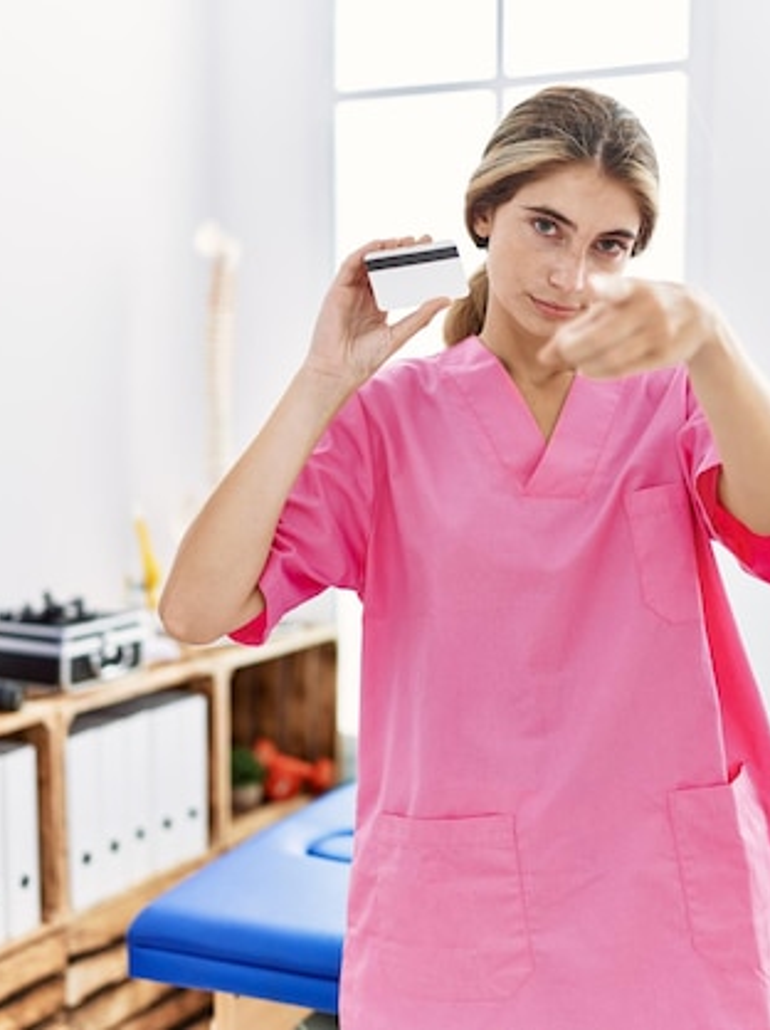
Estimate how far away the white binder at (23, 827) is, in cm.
239.5
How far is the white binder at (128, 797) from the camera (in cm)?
263.5
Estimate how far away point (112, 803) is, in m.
2.59
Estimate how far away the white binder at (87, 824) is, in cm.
252.0
